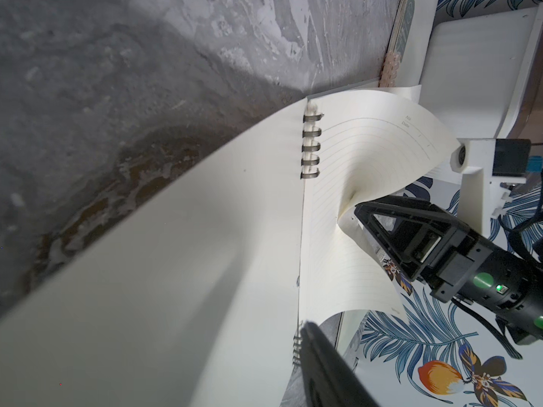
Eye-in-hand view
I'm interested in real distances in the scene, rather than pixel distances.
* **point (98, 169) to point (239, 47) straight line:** 8 centimetres
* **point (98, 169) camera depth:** 8 centimetres
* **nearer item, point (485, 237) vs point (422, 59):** Point (485, 237)
